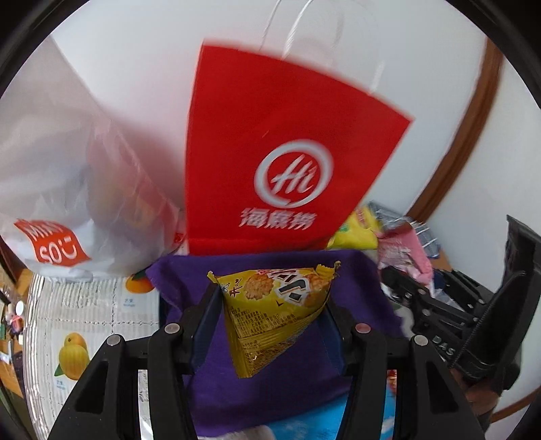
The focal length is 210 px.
Let me know the depth of the yellow cracker packet at pixel [276, 305]. Measure in millimeters. Answer in JSON.
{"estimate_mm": 95}
Which is nearer to the camera, would you say: the spot at pixel [332, 113] or the purple cloth at pixel [355, 278]? Answer in JSON.
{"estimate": "spot at pixel [332, 113]"}
Tell me the distance from the viewpoint to the spot at pixel [347, 275]. Measure in millimeters. Answer in JSON.
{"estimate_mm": 336}
I need to know: is the spot at pixel [112, 133] over 70 millimetres from the camera? Answer in JSON.
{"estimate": true}
what is the distance from camera to the spot at pixel [165, 241] minus the distance to the spot at pixel [362, 397]
Measure in millimeters. Answer in JSON.
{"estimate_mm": 216}
Report the depth value at the spot at pixel [197, 240]. Measure in millimeters. Answer in JSON.
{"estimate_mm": 257}
